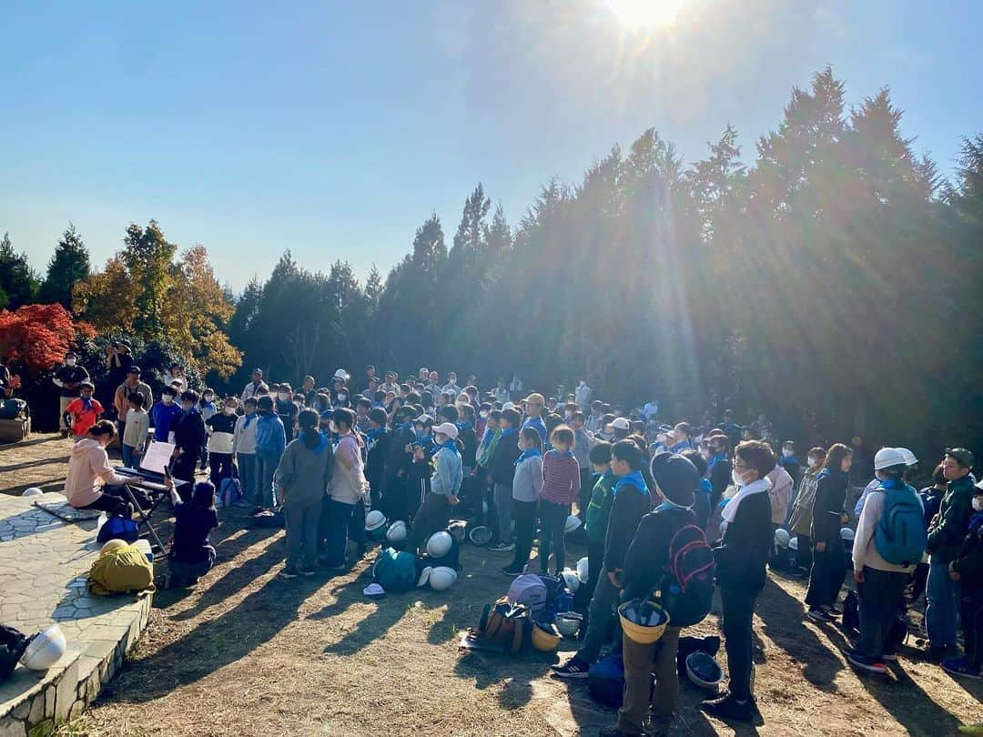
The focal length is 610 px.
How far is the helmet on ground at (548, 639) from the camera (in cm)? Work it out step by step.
Edge pixels: (530, 637), (562, 637)
Actual span ~ 29.5 cm
Span in pixels = 562 - 530 = 32 px
Distance from the camera = focal length * actual span / span in pixels = 610 * 29.5 / 32 = 562.3 cm
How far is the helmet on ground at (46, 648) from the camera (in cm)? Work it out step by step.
Edge pixels: (24, 667), (61, 630)
Actual span ~ 34.2 cm
Span in pixels = sqrt((61 - 24)**2 + (667 - 630)**2) = 52 px
Distance from the camera = focal length * actual span / span in pixels = 610 * 34.2 / 52 = 401.2 cm
